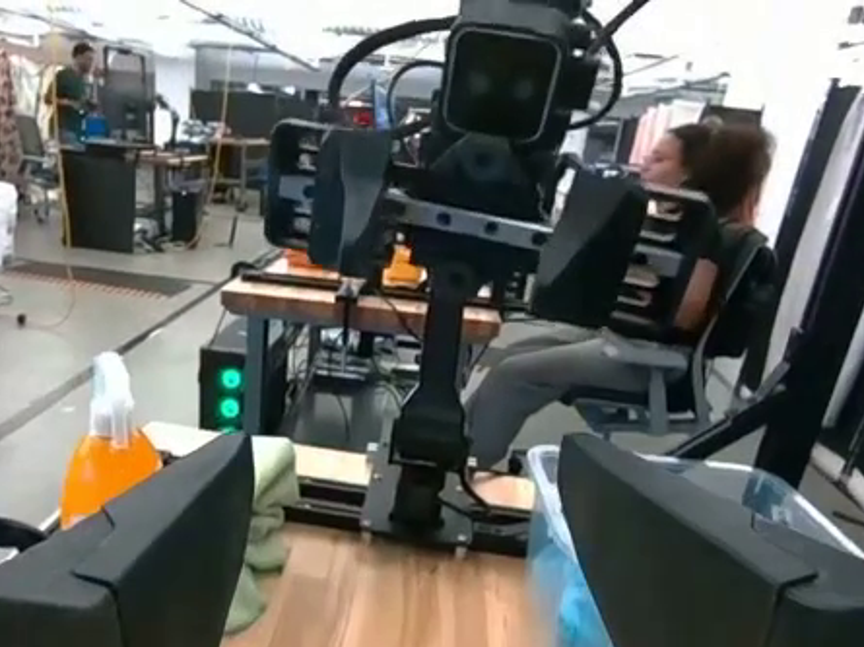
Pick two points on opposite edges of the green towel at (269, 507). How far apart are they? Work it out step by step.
Real size: about 19.0 cm
Edges: (253, 620), (280, 438)
Size in pixels = sqrt((280 - 253)^2 + (620 - 438)^2) = 184 px
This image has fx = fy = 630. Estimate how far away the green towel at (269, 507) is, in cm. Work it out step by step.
Distance from the camera = focal length * real size / size in pixels = 630 * 19.0 / 184 = 65.1 cm
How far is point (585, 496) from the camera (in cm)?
9.6
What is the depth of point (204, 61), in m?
5.52
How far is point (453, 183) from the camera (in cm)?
27.9
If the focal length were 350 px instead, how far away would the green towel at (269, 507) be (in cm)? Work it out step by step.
Distance from the camera = focal length * real size / size in pixels = 350 * 19.0 / 184 = 36.1 cm
